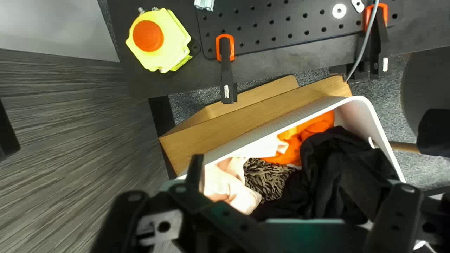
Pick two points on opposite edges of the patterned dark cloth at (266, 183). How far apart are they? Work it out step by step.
Physical span ≈ 8.8 cm
Opposite edges: (262, 203), (271, 163)
Span in the image = √((271 − 262)² + (203 − 163)²) = 41 px
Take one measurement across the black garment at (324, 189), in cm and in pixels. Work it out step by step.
Physical span ≈ 17.9 cm
Opposite edges: (299, 171), (366, 219)
Span in the image = √((366 − 299)² + (219 − 171)²) = 82 px
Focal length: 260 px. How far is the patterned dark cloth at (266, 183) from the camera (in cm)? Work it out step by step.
Depth = focal length × physical span / span in the image = 260 × 8.8 / 41 = 55.8 cm
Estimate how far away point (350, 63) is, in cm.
40.9
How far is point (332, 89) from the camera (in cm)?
53.7
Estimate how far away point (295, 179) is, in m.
0.548
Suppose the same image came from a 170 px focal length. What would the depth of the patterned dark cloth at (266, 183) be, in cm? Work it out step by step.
Depth = focal length × physical span / span in the image = 170 × 8.8 / 41 = 36.5 cm
